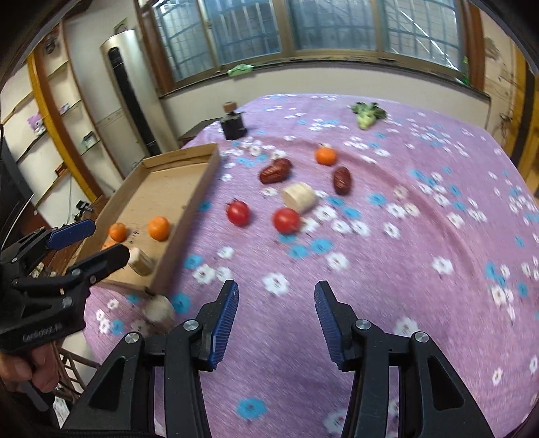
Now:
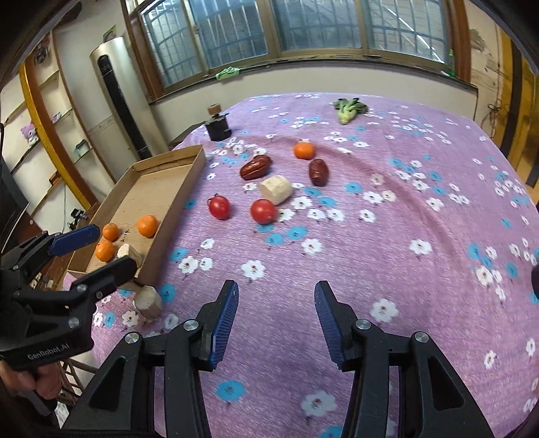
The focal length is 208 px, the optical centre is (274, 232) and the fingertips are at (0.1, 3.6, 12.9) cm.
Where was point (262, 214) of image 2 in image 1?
[285, 224]
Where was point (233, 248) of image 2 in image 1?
[253, 259]
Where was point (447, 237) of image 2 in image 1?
[467, 256]
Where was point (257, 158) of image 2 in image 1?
[277, 162]
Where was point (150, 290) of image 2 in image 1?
[162, 300]
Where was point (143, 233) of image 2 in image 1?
[153, 236]
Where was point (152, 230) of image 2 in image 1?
[163, 234]
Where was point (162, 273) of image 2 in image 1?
[175, 281]
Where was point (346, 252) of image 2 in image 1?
[371, 268]
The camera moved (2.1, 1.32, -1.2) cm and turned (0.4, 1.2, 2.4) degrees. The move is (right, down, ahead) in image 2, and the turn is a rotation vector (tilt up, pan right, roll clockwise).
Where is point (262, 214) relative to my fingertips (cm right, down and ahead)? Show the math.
Same point in image 1: (285, 224)
Lens distortion: small
Without the rotation = (285, 224) rotated by (-0.4, -1.2, -2.4) degrees = (280, 225)
Disparity in x = 280 - 262 = 18 px
Pixels from centre = 280 - 274 = 6 px
Depth = (focal length × move right - pixels from centre × move ahead) / disparity = (208 × 2.1 - 6 × (-1.2)) / 18 = (436.8 - (-7.2)) / 18 = 444 / 18 = 24.7 cm
Right of the camera = (x - centre x) × depth / focal length = (262 - 274) × 24.7 / 208 = -1.4 cm
Down from the camera = (y - centre y) × depth / focal length = (214 - 232) × 24.7 / 208 = -2.1 cm
From the fingertips = (right, down, depth) - fingertips = (-1.4, -2.1, 24.7) - (0.1, 3.6, 12.9) = (-1.5, -5.7, 11.8) cm
Would the fingertips close on that exact spot? no
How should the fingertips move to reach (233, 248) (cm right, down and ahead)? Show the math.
Same point in image 1: (253, 259)
Lens distortion: small
Without the rotation = (253, 259) rotated by (-0.4, -1.2, -2.4) degrees = (250, 261)
Disparity in x = 250 - 233 = 17 px
Pixels from centre = 250 - 274 = -24 px
Depth = (focal length × move right - pixels from centre × move ahead) / disparity = (208 × 2.1 - (-24) × (-1.2)) / 17 = (436.8 - 28.8) / 17 = 408 / 17 = 24.0 cm
Right of the camera ≈ -4.9 cm
Down from the camera ≈ 1.9 cm
From the fingertips = (right, down, depth) - fingertips = (-4.9, 1.9, 24.0) - (0.1, 3.6, 12.9) = (-5.0, -1.7, 11.1) cm
Would the fingertips close on that exact spot? no
